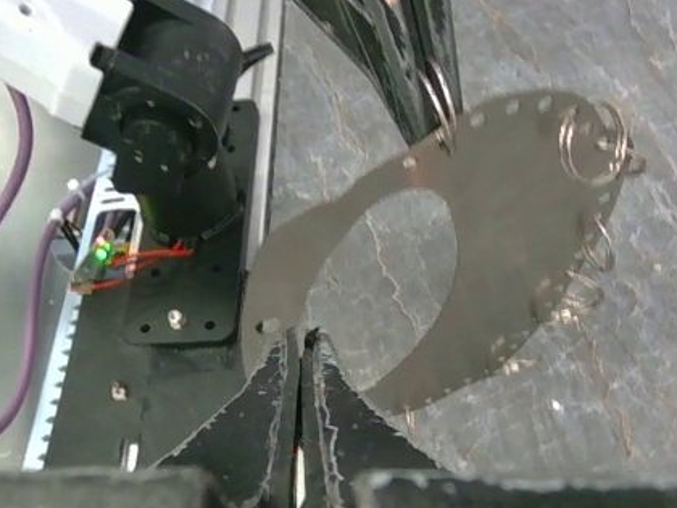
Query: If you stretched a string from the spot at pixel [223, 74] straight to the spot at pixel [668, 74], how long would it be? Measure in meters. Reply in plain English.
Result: The distance is about 0.312 m.
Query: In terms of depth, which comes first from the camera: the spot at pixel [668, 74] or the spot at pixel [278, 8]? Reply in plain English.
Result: The spot at pixel [668, 74] is nearer the lens.
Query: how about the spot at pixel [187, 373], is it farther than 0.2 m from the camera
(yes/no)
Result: Yes.
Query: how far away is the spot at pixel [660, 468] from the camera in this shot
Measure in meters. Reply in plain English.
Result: 0.342 m.
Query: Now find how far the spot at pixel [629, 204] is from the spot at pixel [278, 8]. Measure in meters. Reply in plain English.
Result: It comes to 0.324 m.
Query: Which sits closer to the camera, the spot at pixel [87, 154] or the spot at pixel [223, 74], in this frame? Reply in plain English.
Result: The spot at pixel [223, 74] is closest.
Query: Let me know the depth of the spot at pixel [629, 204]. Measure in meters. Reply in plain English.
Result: Maybe 0.432 m.
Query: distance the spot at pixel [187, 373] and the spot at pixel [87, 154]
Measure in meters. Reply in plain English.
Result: I get 0.209 m.
